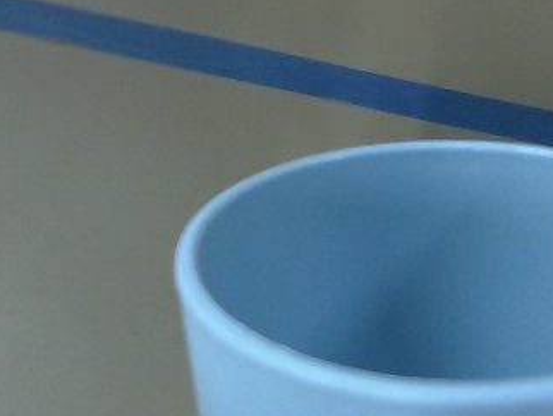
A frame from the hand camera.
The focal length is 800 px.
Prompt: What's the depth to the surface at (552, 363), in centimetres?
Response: 15.5

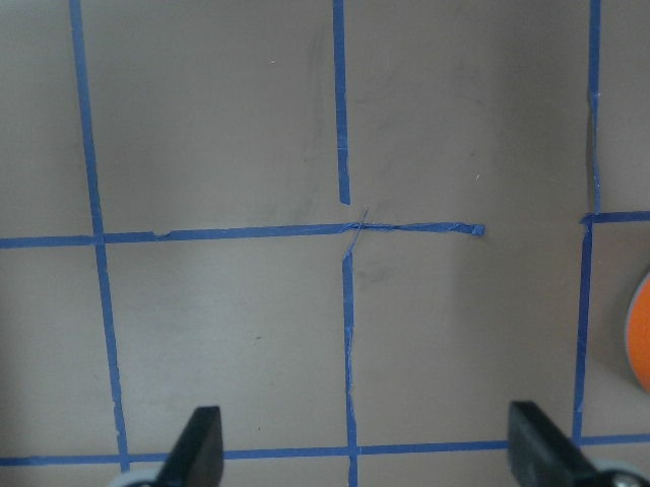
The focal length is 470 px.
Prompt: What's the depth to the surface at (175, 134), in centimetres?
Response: 45.4

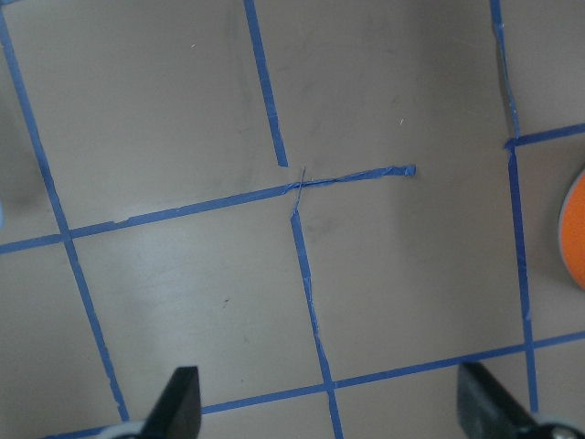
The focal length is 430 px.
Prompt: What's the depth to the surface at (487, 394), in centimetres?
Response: 12.2

